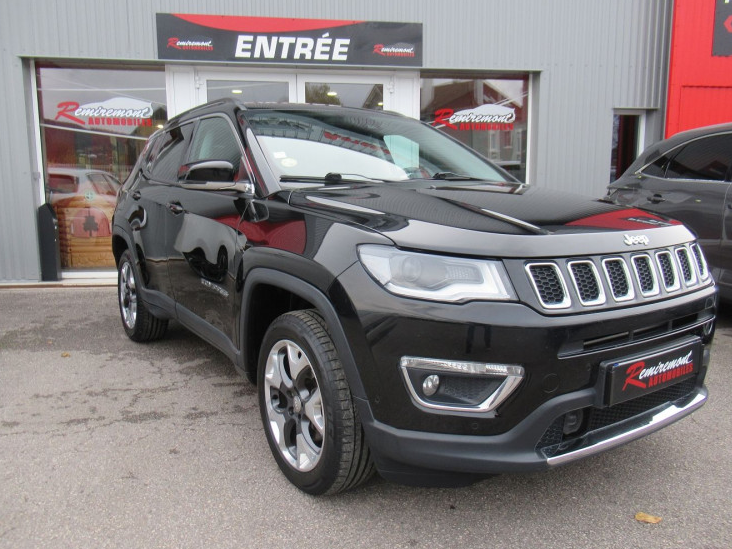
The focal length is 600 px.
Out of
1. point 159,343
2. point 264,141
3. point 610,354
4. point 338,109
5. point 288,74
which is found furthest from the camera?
point 288,74

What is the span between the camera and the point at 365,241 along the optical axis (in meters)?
2.16

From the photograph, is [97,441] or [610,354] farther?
[97,441]

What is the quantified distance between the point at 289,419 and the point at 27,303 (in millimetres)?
5296

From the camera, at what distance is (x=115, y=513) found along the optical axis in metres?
2.43

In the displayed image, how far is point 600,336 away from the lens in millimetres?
2053

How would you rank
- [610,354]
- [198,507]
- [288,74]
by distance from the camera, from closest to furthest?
[610,354], [198,507], [288,74]

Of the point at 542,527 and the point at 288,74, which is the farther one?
the point at 288,74

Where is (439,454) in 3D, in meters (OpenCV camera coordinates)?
(0.25, 0.60, 2.02)

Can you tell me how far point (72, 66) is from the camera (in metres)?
7.76

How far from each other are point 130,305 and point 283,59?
4.26 meters

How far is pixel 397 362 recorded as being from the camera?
2.03 meters

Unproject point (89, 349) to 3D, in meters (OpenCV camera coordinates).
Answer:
(-2.21, 0.60, 4.82)

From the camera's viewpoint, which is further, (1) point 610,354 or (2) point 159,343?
(2) point 159,343

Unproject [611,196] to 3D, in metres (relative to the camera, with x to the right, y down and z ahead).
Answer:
(2.34, -0.74, 5.75)

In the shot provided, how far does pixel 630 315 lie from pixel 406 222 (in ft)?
2.80

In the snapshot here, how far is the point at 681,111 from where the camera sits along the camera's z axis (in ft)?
28.0

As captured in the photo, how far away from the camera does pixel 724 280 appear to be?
4.76 metres

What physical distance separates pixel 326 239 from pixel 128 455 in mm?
1561

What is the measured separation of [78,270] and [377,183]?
6.48 meters

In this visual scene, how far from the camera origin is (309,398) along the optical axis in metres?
2.48

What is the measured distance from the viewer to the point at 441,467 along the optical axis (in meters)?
2.03

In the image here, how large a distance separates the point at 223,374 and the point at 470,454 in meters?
2.53
